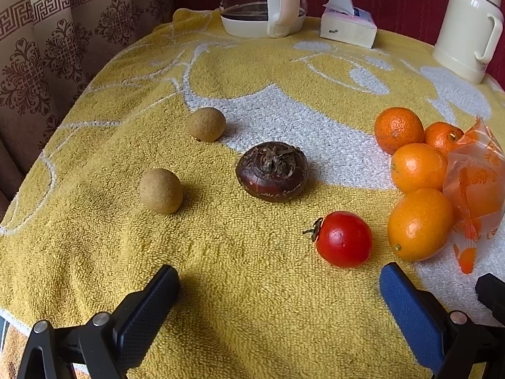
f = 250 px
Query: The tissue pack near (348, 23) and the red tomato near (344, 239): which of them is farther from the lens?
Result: Probably the tissue pack.
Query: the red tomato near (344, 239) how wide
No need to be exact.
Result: About 3 cm.
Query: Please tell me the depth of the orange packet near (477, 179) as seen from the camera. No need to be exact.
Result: It's 10 cm away.
